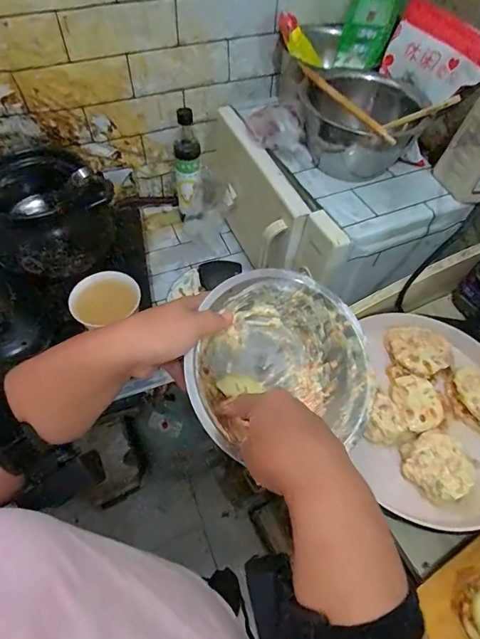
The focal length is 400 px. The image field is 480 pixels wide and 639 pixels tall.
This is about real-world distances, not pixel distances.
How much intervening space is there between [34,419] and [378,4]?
0.897 m

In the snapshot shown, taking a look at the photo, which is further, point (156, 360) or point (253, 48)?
point (253, 48)

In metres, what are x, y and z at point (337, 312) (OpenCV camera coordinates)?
(0.111, -0.008, 0.462)

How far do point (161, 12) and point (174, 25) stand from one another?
0.031 meters

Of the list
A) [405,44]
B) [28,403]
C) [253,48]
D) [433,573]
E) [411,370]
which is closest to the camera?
[28,403]

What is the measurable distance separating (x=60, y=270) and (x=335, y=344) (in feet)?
1.478

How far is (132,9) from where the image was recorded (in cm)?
66.5

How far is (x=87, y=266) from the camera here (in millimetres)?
667

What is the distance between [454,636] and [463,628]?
12 mm

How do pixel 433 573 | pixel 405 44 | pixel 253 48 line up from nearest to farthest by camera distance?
pixel 433 573 → pixel 405 44 → pixel 253 48

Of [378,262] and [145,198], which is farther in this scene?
[145,198]

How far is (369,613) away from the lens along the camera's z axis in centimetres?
23.8

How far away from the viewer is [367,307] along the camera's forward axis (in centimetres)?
56.3

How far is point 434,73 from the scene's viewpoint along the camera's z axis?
0.653m

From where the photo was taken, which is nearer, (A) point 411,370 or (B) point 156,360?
(B) point 156,360

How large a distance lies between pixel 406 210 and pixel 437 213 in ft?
0.191

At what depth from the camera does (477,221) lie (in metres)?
0.717

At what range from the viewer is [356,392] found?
0.449 meters

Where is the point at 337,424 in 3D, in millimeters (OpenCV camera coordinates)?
(107, 115, 444)

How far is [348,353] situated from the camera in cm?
46.8

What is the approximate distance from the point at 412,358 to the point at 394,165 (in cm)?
38.4

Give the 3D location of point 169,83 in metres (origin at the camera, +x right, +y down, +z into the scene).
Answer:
(-0.137, -0.455, 0.779)

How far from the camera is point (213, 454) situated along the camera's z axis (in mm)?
958
